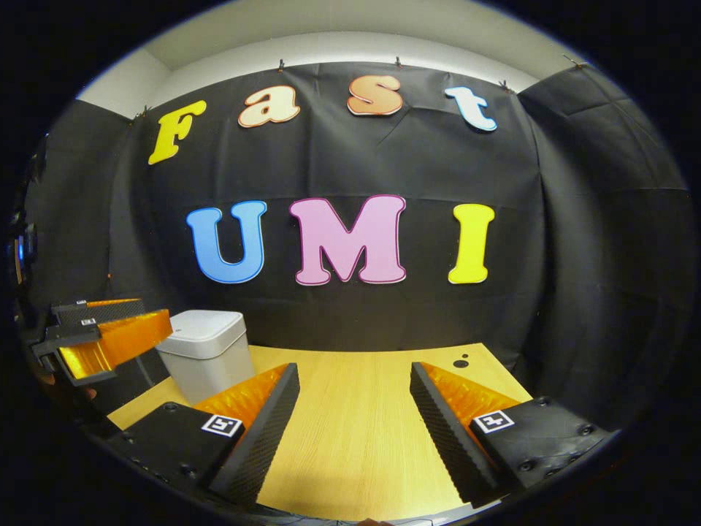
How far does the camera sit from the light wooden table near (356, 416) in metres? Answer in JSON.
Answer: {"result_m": 0.441}
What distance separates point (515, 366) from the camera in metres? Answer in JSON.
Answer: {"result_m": 0.671}
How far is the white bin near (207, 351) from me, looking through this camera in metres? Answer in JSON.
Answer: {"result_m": 0.357}
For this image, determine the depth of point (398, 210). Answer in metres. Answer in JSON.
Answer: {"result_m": 0.607}
